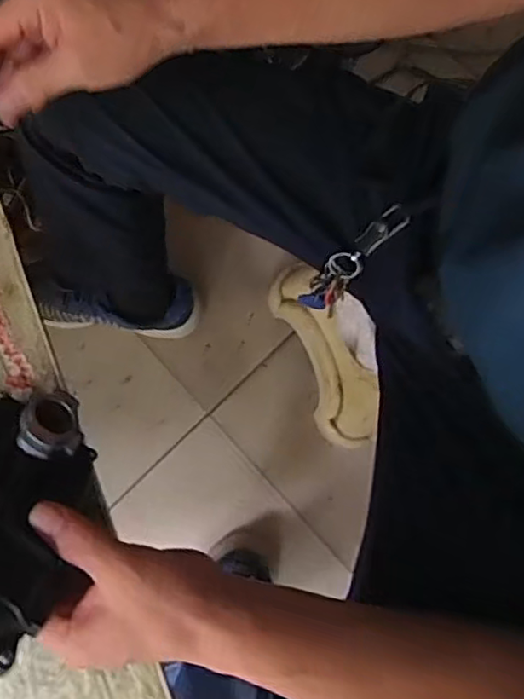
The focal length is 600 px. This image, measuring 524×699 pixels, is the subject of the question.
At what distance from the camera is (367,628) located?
16.14 inches

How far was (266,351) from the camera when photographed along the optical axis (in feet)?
3.231

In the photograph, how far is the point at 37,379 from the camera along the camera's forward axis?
0.454 meters

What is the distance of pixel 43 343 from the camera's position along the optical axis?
0.461m

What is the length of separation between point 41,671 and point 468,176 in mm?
447

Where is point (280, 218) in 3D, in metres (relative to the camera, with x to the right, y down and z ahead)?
(0.016, -0.124, 0.552)

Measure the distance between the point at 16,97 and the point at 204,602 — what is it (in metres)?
0.329

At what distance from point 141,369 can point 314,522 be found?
0.350 meters

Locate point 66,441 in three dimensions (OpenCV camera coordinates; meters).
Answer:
(-0.124, 0.056, 0.375)

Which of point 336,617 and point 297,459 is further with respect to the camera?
point 297,459

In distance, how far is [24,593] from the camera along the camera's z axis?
321mm

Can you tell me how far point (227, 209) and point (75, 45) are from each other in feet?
0.788

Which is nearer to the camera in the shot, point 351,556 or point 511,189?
point 511,189

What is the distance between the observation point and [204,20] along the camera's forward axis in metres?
0.366

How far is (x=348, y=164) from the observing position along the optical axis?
1.704ft

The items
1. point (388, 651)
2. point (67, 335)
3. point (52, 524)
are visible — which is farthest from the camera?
point (67, 335)

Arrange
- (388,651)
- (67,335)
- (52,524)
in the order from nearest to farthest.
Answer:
1. (52,524)
2. (388,651)
3. (67,335)

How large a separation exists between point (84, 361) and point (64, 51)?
0.637 m

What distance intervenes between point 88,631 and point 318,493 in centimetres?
64.2

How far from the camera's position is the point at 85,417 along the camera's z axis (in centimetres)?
89.3

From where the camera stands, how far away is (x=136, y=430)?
35.96 inches

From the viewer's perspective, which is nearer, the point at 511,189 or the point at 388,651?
the point at 511,189

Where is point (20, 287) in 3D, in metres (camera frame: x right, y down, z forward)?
(-0.195, -0.050, 0.461)
